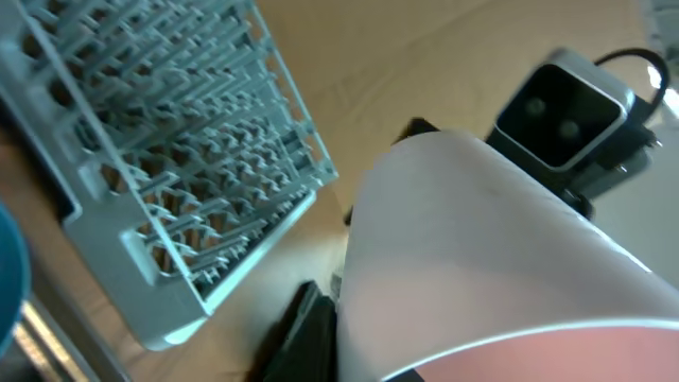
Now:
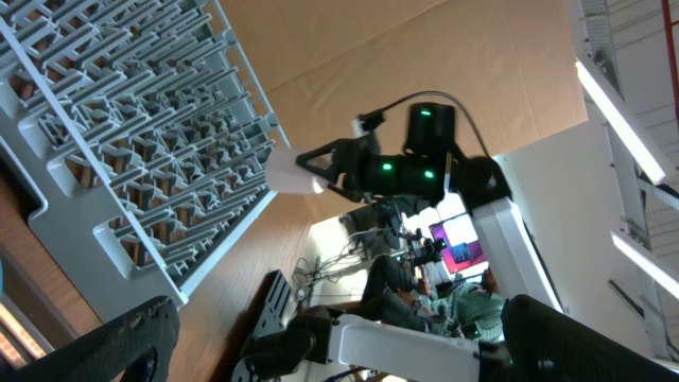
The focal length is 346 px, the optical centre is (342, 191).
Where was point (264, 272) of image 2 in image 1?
[298, 282]
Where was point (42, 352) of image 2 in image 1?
[69, 359]
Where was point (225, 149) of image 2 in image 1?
[261, 155]
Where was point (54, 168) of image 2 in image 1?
[86, 172]
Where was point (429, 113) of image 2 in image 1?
moved
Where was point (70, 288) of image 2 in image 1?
[100, 294]
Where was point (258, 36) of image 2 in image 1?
[297, 43]
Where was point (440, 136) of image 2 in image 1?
moved
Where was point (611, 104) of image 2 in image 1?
out of view
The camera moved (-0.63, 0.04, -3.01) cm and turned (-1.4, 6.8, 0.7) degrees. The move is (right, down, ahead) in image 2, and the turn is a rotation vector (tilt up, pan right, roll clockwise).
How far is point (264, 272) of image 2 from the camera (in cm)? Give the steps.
In image 1: (298, 282)
Lens distortion: small
Corrected for the turn = (298, 282) rotated by (1.4, -6.8, -0.7) degrees = (257, 276)
Shift in x = 257 - 264 = -7 px, too small to triangulate
Depth by eye ≈ 68.8 cm
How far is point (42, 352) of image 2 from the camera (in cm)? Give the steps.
In image 1: (69, 359)
Lens distortion: small
Corrected for the turn = (69, 359) rotated by (1.4, -6.8, -0.7) degrees = (2, 370)
Shift in x = 2 - 42 = -40 px
Pixels from centre = 2 - 342 = -340 px
Depth = (focal length × move right - pixels from centre × move ahead) / shift = (346 × (-0.63) - (-340) × (-3.01)) / (-40) = (-217.98 - 1023.4) / (-40) = -1241.38 / (-40) = 31.0 cm
